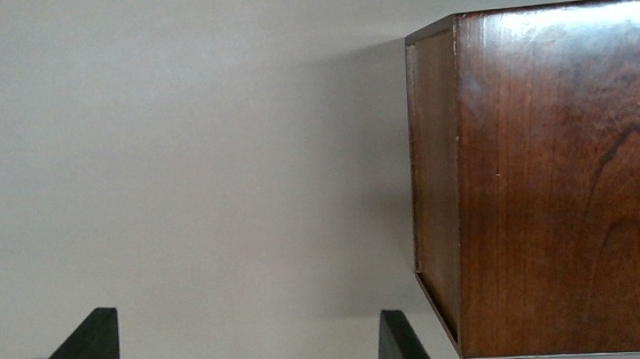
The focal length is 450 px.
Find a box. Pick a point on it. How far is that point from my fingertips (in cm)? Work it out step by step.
Where the fingertips would meet: pixel (248, 333), depth ≈ 16.4 cm
Box: pixel (523, 94), depth ≈ 40.3 cm
Ahead = object depth − fingertip depth = 40.3 − 16.4 = 23.9 cm
Right of the fingertips ≈ 23.5 cm
Down from the fingertips ≈ -12.7 cm
Straight-line distance = √(ahead² + right² + down²) = √(23.9² + 23.5² + (-12.7)²) = 35.8 cm
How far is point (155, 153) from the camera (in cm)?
65.3
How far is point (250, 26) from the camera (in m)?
0.613
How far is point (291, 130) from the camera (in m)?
0.633
